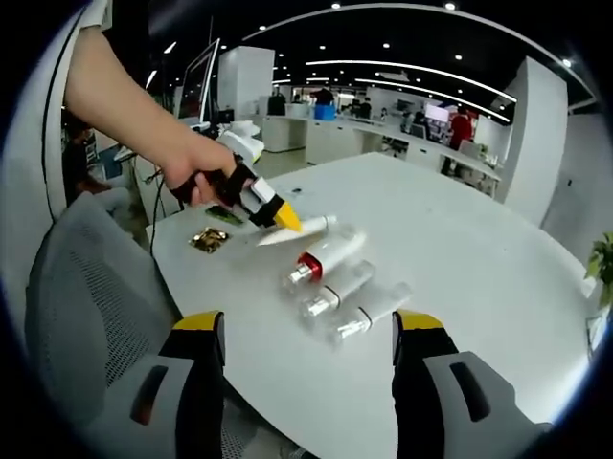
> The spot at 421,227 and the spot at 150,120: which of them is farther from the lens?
spot at 421,227
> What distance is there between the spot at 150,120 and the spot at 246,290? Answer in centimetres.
25.3
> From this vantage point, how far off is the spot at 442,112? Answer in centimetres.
336.5
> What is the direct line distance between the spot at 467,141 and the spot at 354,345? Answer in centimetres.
410.3
